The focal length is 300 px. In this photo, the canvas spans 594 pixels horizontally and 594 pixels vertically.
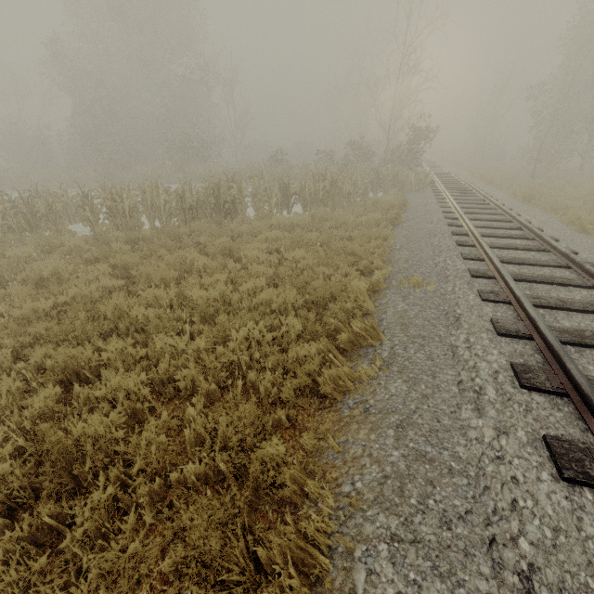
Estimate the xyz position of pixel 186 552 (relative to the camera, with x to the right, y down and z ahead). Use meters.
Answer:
(-0.82, 1.89, 2.19)

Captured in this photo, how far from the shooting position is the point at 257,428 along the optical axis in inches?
135

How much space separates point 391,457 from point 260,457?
119cm

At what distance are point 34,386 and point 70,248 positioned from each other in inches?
266

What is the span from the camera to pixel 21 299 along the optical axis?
5770 mm

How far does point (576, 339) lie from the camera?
3861 millimetres

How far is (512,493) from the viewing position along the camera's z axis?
230 centimetres

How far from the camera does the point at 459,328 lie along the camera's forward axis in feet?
14.3

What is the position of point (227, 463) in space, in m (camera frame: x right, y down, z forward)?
(-0.64, 1.55, 2.77)

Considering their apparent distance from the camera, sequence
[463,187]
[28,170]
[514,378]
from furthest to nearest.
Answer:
[28,170] > [463,187] > [514,378]

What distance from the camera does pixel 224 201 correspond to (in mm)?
12141

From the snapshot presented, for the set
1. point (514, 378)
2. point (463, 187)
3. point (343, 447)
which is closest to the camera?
point (343, 447)

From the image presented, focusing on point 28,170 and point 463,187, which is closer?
point 463,187

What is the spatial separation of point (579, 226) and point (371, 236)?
655 cm

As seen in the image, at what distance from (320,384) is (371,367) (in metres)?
0.76

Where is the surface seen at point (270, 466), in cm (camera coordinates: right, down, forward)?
(-24, 154, 270)

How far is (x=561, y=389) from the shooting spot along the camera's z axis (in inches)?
122

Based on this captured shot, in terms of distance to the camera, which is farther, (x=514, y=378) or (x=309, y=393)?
(x=309, y=393)

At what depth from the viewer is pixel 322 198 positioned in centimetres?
1384

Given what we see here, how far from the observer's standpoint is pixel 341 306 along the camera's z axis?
5473mm

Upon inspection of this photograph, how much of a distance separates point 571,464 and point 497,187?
67.7 feet

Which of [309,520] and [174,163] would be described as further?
[174,163]
